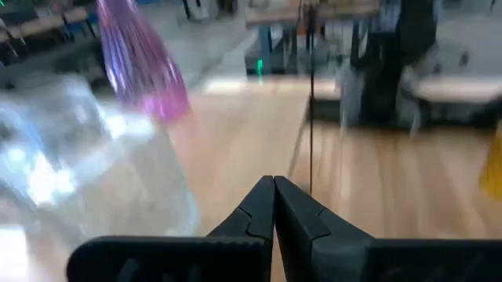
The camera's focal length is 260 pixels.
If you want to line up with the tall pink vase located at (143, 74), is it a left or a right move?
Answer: left
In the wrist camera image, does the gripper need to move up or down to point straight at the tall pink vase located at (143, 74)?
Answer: up
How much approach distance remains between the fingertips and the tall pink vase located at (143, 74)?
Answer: about 140 millimetres
